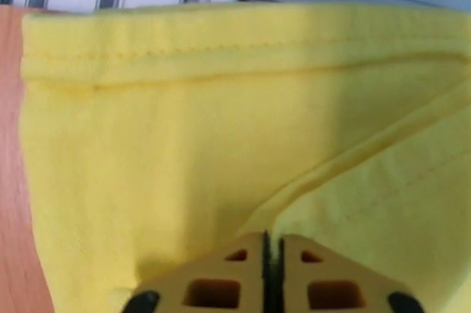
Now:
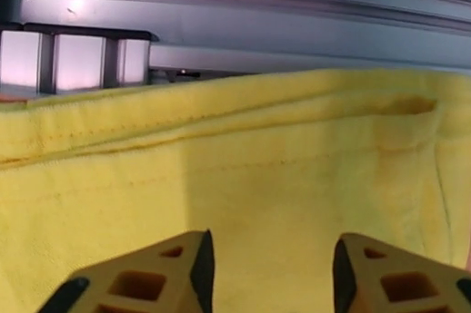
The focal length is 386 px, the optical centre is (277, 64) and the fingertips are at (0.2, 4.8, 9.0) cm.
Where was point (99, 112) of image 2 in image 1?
[192, 26]
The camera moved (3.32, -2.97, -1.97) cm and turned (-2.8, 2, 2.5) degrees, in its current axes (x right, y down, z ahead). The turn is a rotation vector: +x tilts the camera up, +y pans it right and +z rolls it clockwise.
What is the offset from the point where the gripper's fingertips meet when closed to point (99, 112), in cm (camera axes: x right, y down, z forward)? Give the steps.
Same point in image 1: (192, 26)
Lens distortion: small
Corrected for the turn = (192, 26) rotated by (2.8, -2, -2.5) degrees = (175, 11)
Disparity in y = 11 - 112 = -101 px
Pixels from centre = 11 - 64 = -53 px
Depth = (focal length · move down - pixels from centre · move ahead) / disparity = (386 · (-2.97) - (-53) · (-1.97)) / (-101) = (-1146.42 - 104.41) / (-101) = -1250.83 / (-101) = 12.4 cm
Right of the camera ≈ -6.3 cm
Down from the camera ≈ 1.7 cm
Offset = (right, down, depth) - fingertips = (-6.3, 1.7, 12.4) - (0.2, 4.8, 9.0) = (-6.5, -3.1, 3.4) cm
If I closed now, would that point be between the fingertips? no
